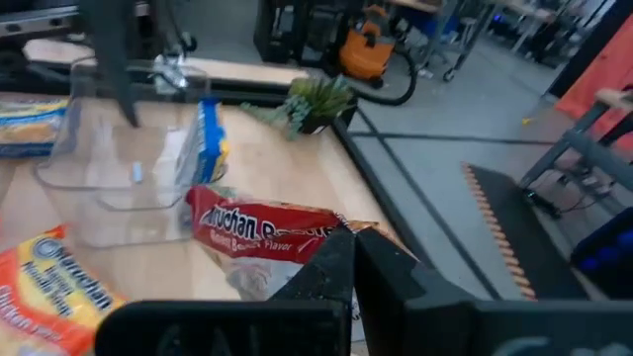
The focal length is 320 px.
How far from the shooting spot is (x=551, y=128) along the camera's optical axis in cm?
370.0

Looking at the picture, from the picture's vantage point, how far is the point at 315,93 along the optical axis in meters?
0.56

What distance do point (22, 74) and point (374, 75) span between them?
9.046ft

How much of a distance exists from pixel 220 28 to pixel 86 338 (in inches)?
126.25

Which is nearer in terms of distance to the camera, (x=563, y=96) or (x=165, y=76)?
(x=165, y=76)

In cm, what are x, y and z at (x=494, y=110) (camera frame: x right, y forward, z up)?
(196.3, 355.8, 77.5)

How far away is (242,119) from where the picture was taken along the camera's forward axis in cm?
59.9

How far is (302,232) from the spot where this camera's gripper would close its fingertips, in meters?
0.02

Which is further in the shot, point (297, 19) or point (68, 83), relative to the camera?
point (297, 19)

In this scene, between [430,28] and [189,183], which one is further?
[430,28]

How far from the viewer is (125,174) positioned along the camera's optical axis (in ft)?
1.40

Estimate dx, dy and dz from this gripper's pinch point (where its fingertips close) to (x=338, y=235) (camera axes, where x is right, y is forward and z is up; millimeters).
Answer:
(-5, -17, 2)

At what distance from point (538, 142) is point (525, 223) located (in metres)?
1.59

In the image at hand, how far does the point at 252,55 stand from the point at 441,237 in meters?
2.12

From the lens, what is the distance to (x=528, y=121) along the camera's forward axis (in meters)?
3.63

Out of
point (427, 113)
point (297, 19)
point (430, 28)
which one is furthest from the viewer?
point (430, 28)

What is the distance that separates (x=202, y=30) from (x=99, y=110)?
272.8 centimetres

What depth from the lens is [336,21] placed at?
283.0 centimetres

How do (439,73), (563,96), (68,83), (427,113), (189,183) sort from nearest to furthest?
(189,183) < (68,83) < (427,113) < (439,73) < (563,96)

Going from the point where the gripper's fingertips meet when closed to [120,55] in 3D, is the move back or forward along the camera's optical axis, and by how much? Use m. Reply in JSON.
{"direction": "forward", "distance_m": 0.080}

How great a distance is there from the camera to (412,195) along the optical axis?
201.2cm

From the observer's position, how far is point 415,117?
282.9cm

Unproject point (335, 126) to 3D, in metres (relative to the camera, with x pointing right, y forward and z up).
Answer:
(0.036, 0.651, 0.108)

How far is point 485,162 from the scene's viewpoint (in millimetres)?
2602

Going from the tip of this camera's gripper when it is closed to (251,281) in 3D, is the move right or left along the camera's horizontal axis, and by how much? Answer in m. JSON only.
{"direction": "left", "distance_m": 0.039}

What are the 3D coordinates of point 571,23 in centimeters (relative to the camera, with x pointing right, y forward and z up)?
(389.8, 489.1, 241.2)

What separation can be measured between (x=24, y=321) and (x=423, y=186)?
2084mm
